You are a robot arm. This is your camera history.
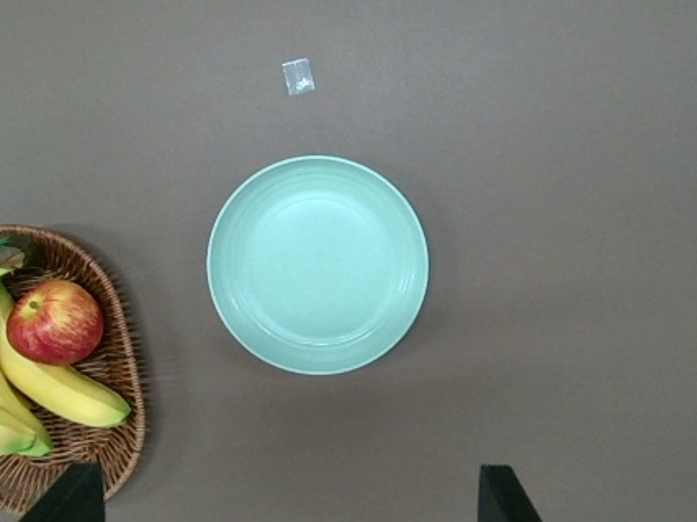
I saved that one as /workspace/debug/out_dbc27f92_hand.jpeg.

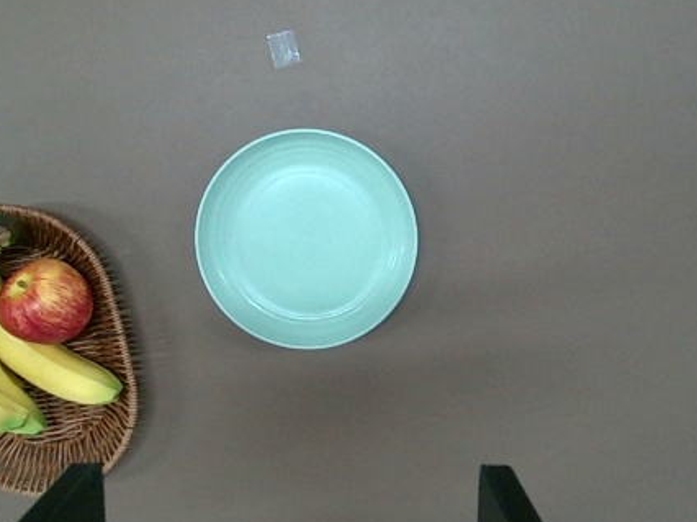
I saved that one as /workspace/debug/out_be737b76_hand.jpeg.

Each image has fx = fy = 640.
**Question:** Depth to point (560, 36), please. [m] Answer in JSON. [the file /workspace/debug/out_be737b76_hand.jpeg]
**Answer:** {"estimate_m": 0.548}

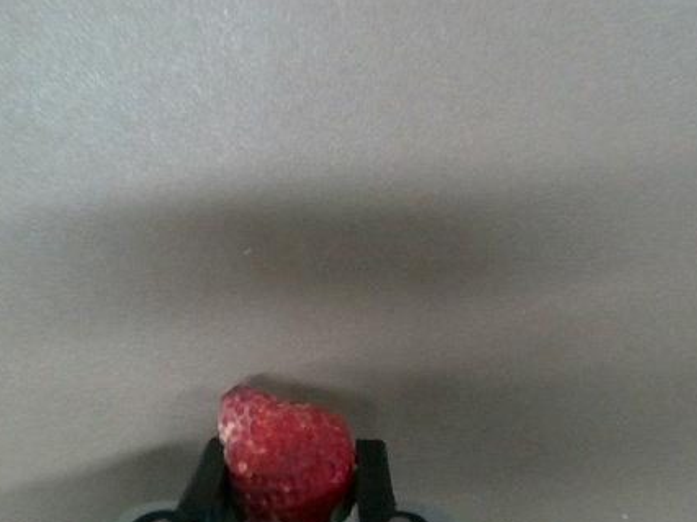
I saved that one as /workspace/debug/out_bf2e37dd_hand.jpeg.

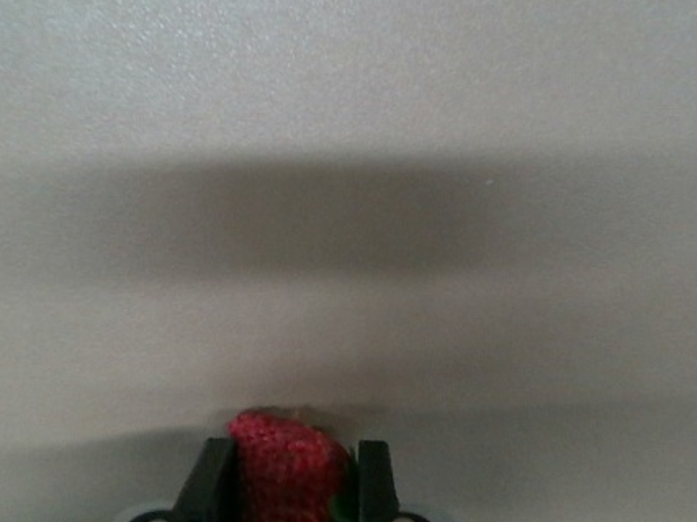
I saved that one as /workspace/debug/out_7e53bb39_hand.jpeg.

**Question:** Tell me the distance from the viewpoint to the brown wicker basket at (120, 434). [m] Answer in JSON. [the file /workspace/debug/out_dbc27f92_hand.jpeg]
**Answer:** {"estimate_m": 0.605}

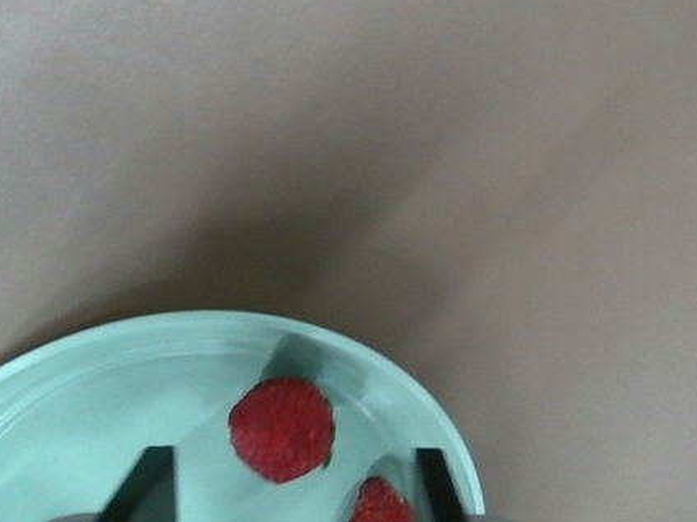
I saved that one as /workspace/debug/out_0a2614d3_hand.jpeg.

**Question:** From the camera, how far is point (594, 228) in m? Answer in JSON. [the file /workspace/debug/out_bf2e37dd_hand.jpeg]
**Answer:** {"estimate_m": 0.162}

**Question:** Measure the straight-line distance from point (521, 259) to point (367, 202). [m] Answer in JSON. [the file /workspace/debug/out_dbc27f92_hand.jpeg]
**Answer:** {"estimate_m": 0.150}

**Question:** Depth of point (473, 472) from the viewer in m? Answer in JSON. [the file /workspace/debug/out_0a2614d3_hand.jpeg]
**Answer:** {"estimate_m": 0.217}

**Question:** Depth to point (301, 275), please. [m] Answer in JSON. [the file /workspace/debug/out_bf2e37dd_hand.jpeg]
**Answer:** {"estimate_m": 0.155}

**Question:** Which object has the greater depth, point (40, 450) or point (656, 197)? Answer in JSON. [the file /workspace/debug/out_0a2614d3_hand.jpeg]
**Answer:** {"estimate": "point (656, 197)"}

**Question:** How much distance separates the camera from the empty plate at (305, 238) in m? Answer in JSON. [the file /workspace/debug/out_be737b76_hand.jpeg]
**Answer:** {"estimate_m": 0.581}

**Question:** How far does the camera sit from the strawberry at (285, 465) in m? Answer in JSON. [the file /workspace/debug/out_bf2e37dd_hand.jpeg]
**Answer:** {"estimate_m": 0.137}

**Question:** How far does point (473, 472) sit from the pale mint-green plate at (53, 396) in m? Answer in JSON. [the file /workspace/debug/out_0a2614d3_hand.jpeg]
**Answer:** {"estimate_m": 0.137}

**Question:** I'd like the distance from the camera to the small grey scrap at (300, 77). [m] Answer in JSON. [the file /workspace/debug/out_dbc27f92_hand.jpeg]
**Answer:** {"estimate_m": 0.568}

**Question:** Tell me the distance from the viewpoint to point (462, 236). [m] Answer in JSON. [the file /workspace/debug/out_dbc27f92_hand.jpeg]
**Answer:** {"estimate_m": 0.583}

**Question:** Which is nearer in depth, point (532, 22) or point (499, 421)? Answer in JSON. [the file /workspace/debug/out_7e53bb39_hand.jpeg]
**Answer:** {"estimate": "point (532, 22)"}

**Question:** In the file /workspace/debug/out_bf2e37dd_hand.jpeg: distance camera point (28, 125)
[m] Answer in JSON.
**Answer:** {"estimate_m": 0.141}

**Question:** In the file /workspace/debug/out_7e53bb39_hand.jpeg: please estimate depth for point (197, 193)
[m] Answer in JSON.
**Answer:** {"estimate_m": 0.146}

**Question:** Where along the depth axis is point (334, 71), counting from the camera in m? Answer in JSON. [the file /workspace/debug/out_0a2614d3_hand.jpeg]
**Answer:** {"estimate_m": 0.192}

